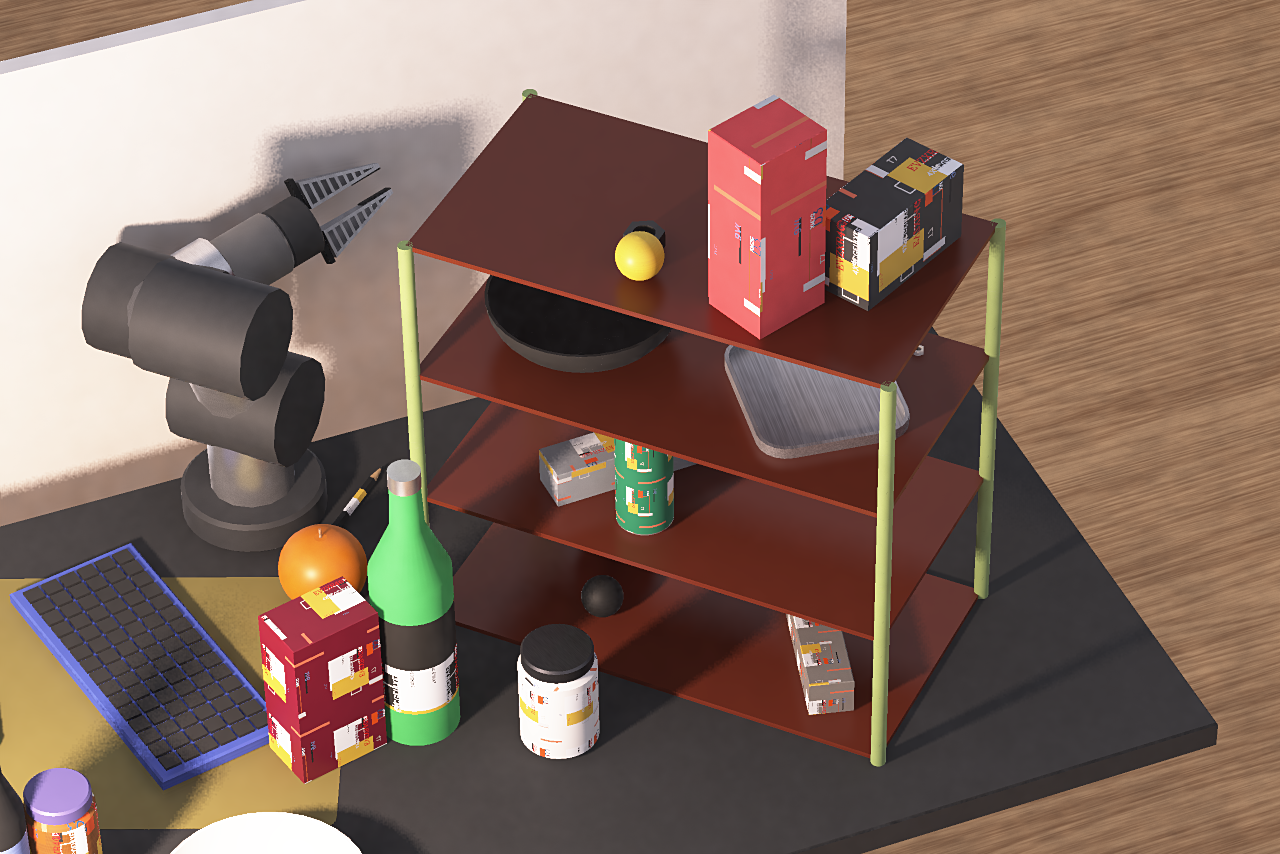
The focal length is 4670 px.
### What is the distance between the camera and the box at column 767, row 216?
3.92 meters

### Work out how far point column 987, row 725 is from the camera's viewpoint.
4.27 meters

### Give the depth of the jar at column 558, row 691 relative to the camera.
4.18 meters

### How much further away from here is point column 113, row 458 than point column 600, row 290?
0.68 meters

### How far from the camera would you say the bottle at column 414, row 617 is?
4.16 meters

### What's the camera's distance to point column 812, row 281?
4.01 meters

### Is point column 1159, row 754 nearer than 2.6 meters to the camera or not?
no

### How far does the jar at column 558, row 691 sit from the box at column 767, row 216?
0.52 meters

